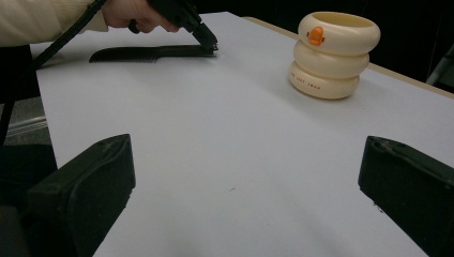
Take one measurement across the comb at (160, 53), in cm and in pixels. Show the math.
Physical size ≈ 21.5 cm
Edges: (91, 56), (213, 51)
Size in the image = sqrt((213 - 91)^2 + (56 - 51)^2) = 122 px
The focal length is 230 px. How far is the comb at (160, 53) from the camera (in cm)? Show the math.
Distance from the camera = focal length * physical size / size in the image = 230 * 21.5 / 122 = 40.5 cm
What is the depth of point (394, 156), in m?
0.072
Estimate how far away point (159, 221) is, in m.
0.177
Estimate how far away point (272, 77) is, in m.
0.383
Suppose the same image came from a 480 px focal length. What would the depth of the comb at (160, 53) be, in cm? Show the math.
Distance from the camera = focal length * physical size / size in the image = 480 * 21.5 / 122 = 84.6 cm
